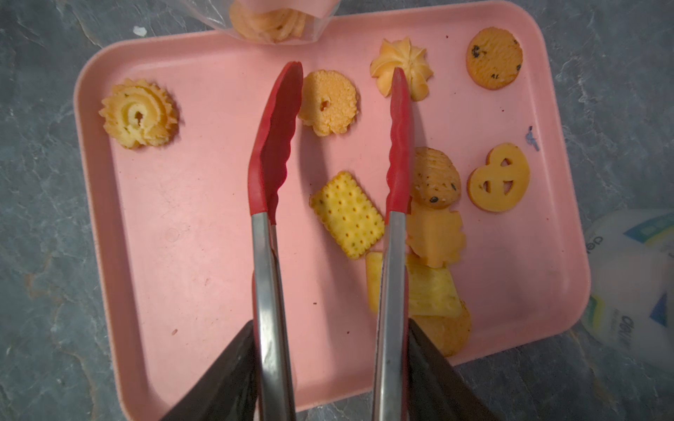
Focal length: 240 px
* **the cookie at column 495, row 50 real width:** 42 millimetres
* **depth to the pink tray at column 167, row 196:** 148 millimetres
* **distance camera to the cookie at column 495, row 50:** 170 millimetres
